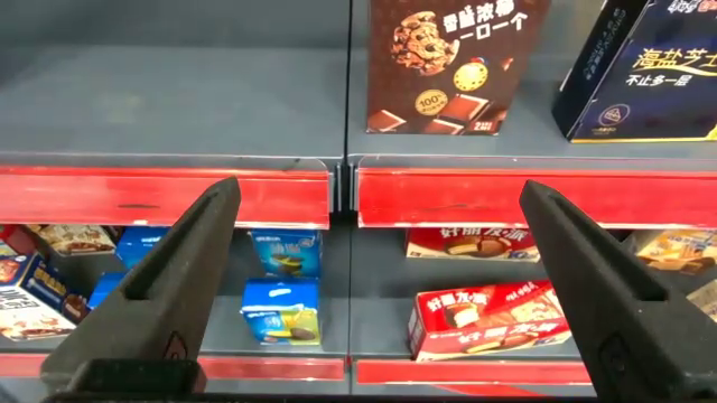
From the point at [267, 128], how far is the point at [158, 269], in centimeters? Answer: About 18.3 cm.
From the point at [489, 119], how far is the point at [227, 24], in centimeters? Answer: About 26.0 cm.
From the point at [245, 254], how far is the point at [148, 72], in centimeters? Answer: About 38.8 cm.
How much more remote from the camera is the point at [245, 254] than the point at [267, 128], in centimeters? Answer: About 37.7 cm.
